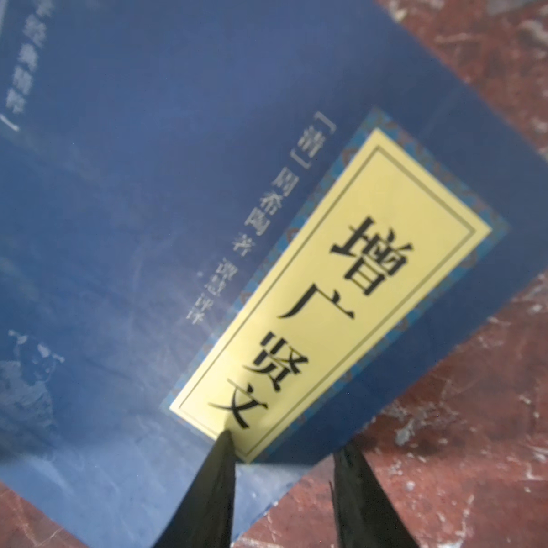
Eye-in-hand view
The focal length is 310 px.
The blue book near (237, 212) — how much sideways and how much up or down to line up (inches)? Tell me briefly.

Jog 0 in to the left and 3 in up.

